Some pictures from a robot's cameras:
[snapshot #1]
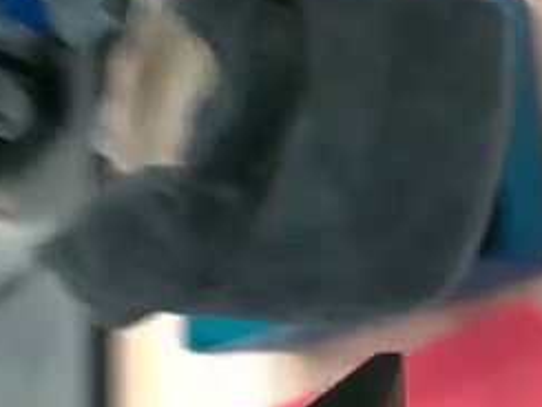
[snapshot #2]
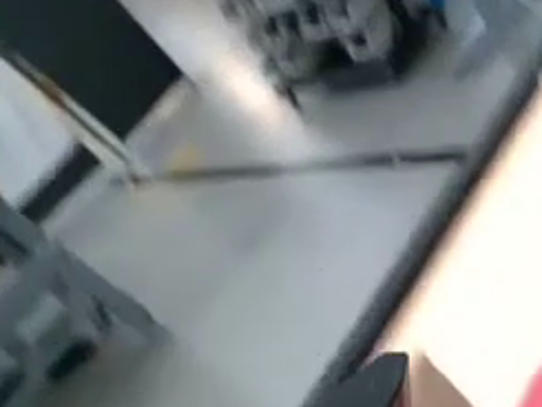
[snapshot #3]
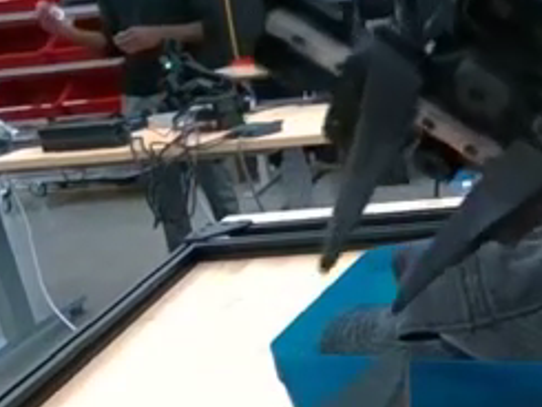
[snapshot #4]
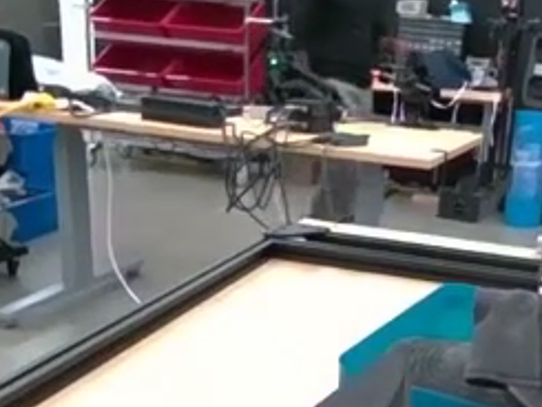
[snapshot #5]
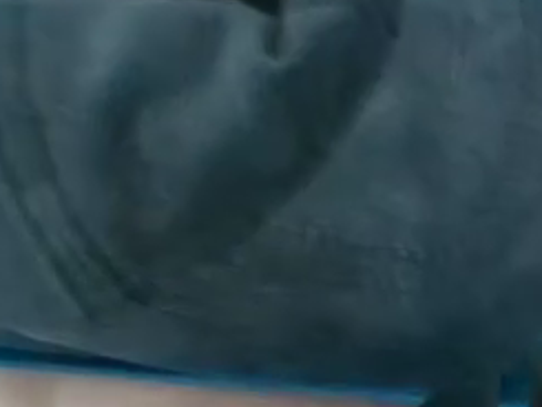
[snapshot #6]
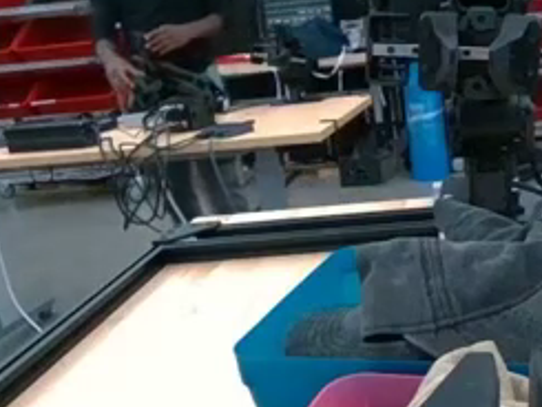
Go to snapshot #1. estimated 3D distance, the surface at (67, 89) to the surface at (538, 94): 3.397m
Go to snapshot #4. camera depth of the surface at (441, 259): 0.818m
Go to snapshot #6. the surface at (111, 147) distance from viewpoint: 2.300m
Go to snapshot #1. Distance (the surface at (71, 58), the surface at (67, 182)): 0.622m
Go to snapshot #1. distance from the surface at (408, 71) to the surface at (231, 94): 0.068m
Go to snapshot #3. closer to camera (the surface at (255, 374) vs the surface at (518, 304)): the surface at (518, 304)
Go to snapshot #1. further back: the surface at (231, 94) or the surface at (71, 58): the surface at (71, 58)
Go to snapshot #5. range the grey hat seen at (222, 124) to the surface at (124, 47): 0.024m
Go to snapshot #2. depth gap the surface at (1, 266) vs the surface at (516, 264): 2.574m
